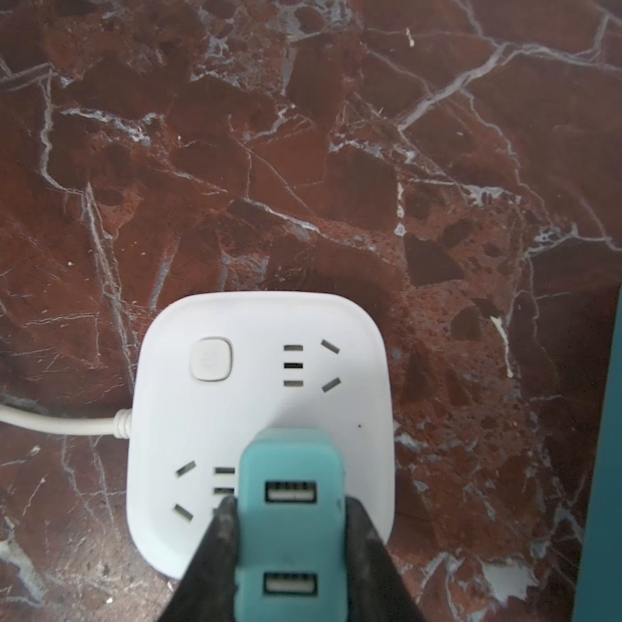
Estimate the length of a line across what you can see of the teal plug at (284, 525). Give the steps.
Physical size: about 2.5 cm
Edge pixels: (239, 525), (345, 525)
Apparent size = 345 - 239 = 106 px
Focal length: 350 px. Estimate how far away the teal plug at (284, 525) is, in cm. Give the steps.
Depth = focal length * physical size / apparent size = 350 * 2.5 / 106 = 8.3 cm
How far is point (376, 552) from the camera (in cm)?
7.0
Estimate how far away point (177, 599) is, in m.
0.060
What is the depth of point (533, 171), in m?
0.182
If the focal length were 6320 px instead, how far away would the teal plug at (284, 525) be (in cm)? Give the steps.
Depth = focal length * physical size / apparent size = 6320 * 2.5 / 106 = 149.1 cm
